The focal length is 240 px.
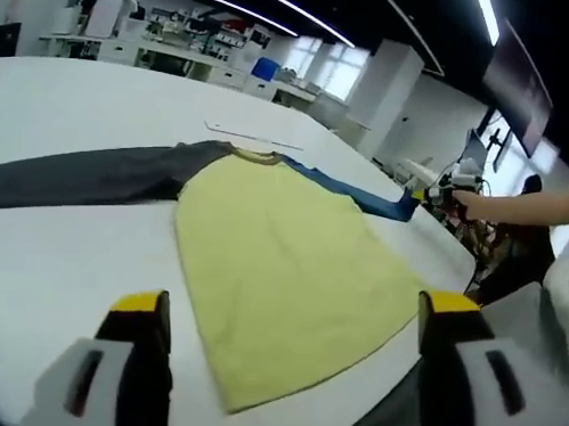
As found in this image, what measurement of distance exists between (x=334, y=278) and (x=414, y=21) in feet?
14.12

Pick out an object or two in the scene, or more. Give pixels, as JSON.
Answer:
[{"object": "white desk", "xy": [53, 255]}]

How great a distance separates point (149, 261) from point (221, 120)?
50.4 centimetres

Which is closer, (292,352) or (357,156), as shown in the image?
(292,352)

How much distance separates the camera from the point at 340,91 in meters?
5.16

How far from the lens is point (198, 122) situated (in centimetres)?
52.1

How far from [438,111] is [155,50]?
5238 mm

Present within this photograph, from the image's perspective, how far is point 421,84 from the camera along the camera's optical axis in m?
4.28

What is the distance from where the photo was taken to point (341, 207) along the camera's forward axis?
1.525ft

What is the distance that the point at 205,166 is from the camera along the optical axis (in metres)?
0.37

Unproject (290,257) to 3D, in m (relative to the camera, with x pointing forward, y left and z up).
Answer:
(0.292, -0.007, -0.055)

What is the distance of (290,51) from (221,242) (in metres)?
7.46

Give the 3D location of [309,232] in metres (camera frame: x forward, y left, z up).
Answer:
(0.353, -0.037, -0.029)

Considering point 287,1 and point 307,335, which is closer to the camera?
point 307,335

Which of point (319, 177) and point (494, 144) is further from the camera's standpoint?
point (494, 144)

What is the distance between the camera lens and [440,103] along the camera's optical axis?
4.03 meters

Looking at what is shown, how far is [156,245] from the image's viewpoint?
0.22m

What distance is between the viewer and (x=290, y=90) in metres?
2.85
